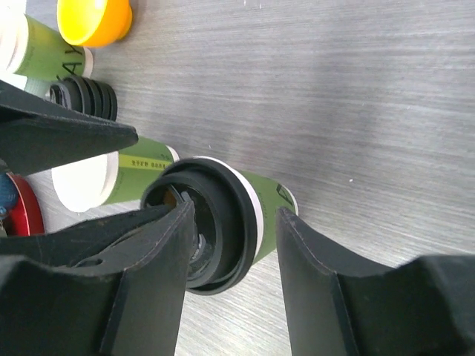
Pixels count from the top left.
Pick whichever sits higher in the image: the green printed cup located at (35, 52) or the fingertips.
the green printed cup located at (35, 52)

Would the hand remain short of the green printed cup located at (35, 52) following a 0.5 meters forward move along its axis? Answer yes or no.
no

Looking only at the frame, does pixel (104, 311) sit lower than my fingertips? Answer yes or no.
yes

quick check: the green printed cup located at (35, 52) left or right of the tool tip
left

